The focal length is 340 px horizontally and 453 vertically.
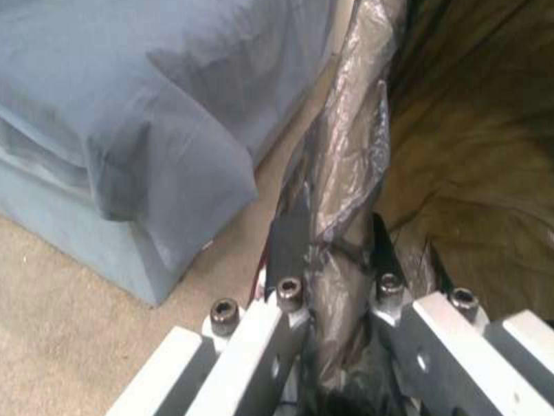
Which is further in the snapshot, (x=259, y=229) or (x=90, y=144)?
(x=259, y=229)

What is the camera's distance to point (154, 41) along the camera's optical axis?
37.3 cm

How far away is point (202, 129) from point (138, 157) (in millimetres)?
70

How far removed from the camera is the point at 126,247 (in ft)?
1.515

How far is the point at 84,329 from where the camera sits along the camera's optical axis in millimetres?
516

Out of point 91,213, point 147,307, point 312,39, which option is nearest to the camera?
point 91,213

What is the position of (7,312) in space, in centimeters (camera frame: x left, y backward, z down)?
(40.7, -53.5, 11.9)

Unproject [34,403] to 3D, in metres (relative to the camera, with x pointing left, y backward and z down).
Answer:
(0.311, -0.453, 0.189)

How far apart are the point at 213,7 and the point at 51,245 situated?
427mm

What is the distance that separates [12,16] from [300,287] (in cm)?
50.9

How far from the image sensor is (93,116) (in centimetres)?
32.5

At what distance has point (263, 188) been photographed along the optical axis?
67.9 centimetres

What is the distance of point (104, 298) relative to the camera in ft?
1.791

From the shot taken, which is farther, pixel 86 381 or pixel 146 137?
pixel 86 381

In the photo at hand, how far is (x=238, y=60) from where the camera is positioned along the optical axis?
0.465m

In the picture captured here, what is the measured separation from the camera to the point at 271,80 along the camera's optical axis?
0.559 m

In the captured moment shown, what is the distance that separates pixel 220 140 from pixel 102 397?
300 mm

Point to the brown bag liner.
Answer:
(347, 172)
